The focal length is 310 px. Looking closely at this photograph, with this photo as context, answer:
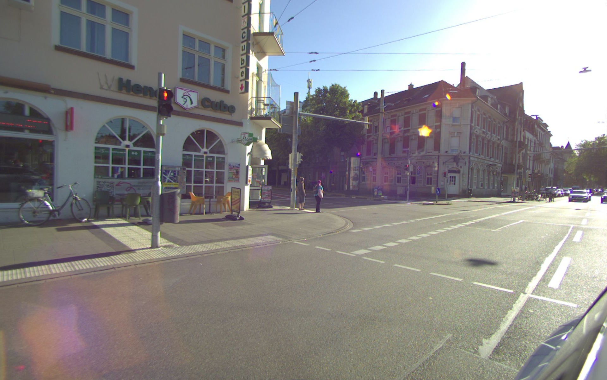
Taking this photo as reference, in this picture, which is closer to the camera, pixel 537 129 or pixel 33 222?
pixel 33 222

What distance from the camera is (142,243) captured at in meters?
6.88

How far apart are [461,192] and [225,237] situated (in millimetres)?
35365

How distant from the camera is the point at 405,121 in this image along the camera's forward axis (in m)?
41.9

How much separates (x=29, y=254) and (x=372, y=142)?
150 ft

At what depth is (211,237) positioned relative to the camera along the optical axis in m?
7.72

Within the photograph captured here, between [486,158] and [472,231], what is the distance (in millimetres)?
35792

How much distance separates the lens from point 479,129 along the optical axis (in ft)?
123

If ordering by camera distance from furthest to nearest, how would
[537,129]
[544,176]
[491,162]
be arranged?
[544,176] > [537,129] > [491,162]

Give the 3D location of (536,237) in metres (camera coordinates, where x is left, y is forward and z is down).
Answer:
(-6.75, 8.94, 1.40)

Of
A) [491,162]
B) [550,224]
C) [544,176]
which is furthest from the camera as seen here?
[544,176]

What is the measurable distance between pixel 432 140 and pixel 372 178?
37.9ft

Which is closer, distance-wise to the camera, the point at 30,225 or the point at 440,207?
the point at 30,225

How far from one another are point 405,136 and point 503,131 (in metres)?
16.9

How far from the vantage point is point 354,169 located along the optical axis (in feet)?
110

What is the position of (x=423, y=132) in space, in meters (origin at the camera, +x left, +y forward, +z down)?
(-15.60, 39.34, -6.45)

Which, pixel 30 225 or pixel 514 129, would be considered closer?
pixel 30 225

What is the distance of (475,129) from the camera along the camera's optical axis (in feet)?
121

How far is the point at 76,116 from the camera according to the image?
9.95 m

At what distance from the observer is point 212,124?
43.5ft

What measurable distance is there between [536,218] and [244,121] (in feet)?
45.4

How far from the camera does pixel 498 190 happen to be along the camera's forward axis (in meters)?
45.1

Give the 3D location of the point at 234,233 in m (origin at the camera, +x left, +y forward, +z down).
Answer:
(1.71, 8.31, 1.21)
